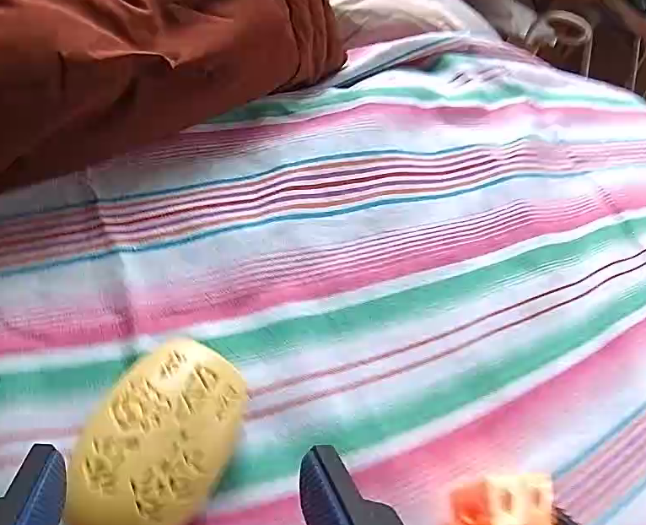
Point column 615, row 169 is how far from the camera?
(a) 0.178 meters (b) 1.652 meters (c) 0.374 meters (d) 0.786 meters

c

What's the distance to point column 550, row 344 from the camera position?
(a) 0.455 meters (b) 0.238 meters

b

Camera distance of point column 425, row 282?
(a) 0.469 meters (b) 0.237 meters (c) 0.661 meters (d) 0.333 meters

b

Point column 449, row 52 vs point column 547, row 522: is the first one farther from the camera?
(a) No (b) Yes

b

